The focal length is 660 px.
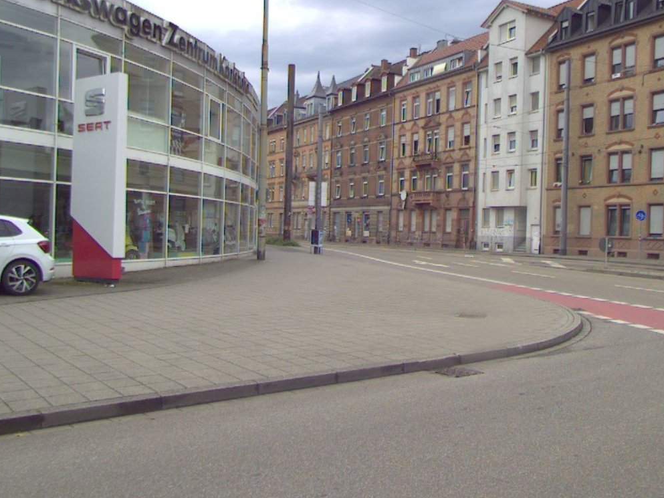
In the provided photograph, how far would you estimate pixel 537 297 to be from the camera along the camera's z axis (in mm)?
14536

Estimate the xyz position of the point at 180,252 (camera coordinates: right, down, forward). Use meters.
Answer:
(-4.90, 0.10, 21.22)

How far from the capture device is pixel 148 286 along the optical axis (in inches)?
539

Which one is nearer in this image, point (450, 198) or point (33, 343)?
point (33, 343)

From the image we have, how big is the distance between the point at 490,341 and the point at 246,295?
18.5 feet

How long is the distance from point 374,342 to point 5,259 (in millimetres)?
7354

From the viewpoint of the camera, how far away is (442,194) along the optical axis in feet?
191

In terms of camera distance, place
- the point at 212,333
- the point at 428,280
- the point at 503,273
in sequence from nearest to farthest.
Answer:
1. the point at 212,333
2. the point at 428,280
3. the point at 503,273

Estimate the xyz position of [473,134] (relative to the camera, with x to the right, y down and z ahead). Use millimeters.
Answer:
(11765, -9105, 54606)

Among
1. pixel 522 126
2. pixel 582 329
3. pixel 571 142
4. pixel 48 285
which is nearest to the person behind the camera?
pixel 582 329

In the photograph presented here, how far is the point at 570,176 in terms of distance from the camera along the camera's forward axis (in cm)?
4583

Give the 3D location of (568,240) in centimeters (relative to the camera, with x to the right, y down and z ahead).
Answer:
(1637, -55, 4590)

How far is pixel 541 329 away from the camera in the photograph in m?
10.0

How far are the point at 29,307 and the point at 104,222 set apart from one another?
5130 millimetres

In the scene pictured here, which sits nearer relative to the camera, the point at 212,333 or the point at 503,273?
the point at 212,333

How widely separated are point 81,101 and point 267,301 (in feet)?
23.0

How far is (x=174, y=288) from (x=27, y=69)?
10747mm

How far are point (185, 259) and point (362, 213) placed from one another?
167 ft

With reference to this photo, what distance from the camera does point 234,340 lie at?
8159 millimetres

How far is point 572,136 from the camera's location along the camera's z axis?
45.7 m

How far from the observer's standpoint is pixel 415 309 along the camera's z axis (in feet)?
39.7

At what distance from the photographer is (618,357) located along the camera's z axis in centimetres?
829

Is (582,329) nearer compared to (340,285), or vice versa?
(582,329)
